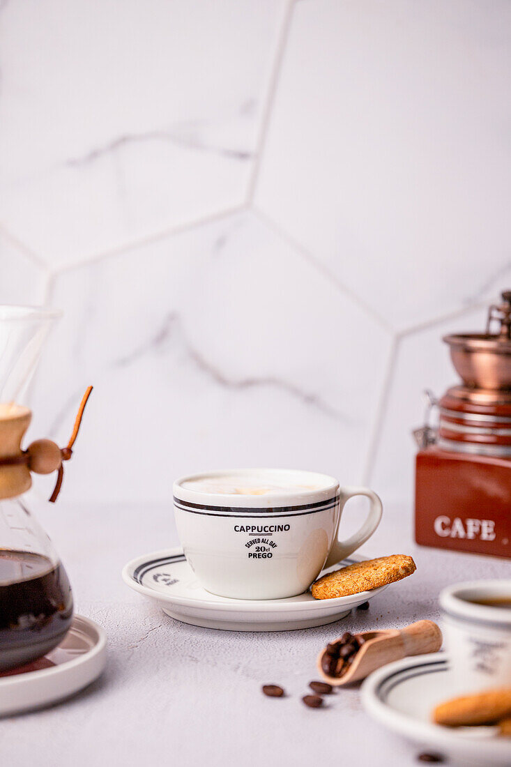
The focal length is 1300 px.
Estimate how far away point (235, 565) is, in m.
0.707
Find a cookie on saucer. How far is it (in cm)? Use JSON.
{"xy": [363, 576], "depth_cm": 71.6}
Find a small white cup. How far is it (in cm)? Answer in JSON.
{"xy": [267, 531], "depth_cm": 70.0}
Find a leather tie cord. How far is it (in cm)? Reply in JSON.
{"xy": [70, 445], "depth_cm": 65.7}
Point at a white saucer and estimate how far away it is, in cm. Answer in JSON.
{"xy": [226, 611], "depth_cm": 69.7}
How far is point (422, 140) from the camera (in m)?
1.051
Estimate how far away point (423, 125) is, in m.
1.050
